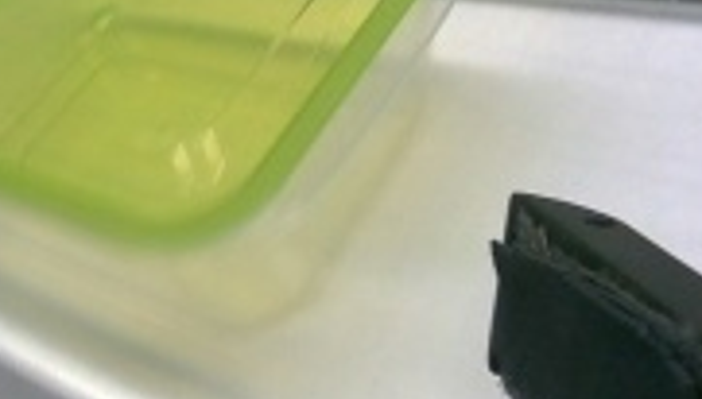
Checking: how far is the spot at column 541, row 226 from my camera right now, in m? 0.099 m.
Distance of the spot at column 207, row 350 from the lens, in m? 0.188 m.
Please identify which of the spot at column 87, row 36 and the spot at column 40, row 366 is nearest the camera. The spot at column 40, row 366.
